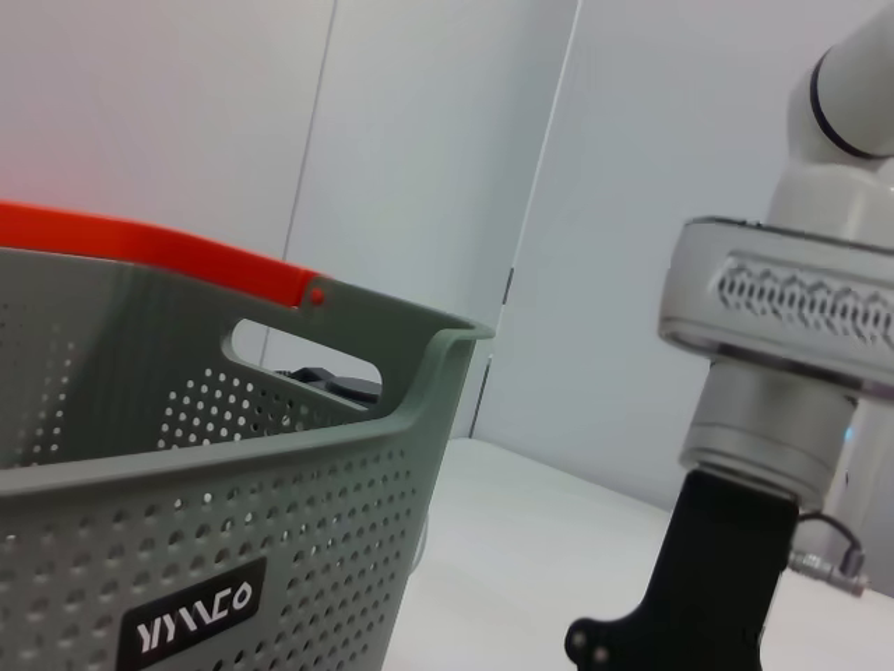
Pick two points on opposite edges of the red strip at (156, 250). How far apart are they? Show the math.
Real size ≈ 2.4 cm
Endpoints: (153, 266), (161, 226)
Apparent size = √((161 - 153)² + (266 - 226)²) = 41 px
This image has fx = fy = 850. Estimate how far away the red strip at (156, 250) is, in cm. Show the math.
Depth = focal length · real size / apparent size = 850 · 2.4 / 41 = 49.8 cm
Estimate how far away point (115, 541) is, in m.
0.23
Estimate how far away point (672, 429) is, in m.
0.92
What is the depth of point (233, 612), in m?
0.28
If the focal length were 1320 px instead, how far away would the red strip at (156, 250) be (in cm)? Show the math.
Depth = focal length · real size / apparent size = 1320 · 2.4 / 41 = 77.3 cm
